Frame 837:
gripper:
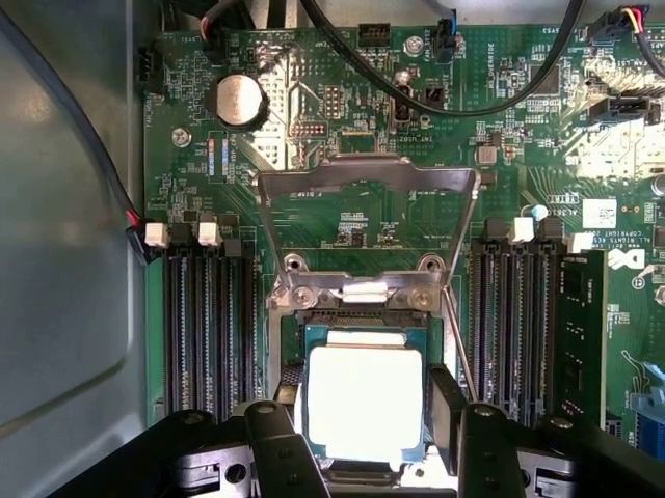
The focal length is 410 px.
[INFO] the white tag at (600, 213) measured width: 0.5 in.
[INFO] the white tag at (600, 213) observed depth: 6.4 in.
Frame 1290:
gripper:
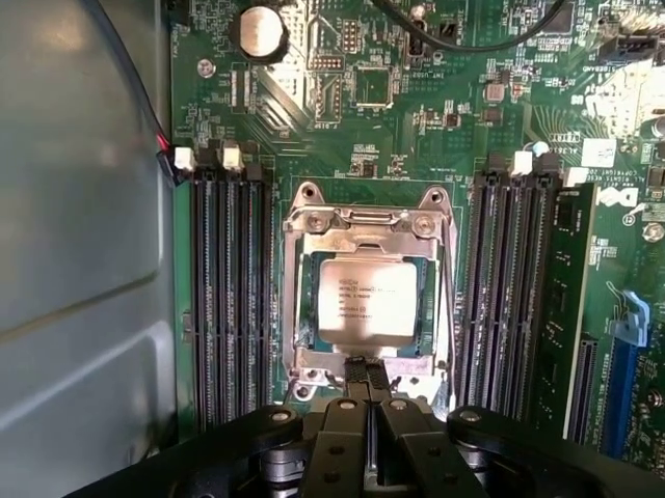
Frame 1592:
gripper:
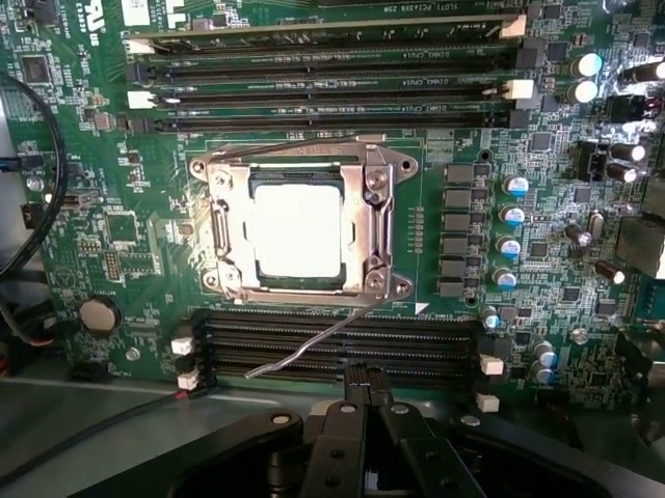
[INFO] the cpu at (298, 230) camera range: 7.2 in.
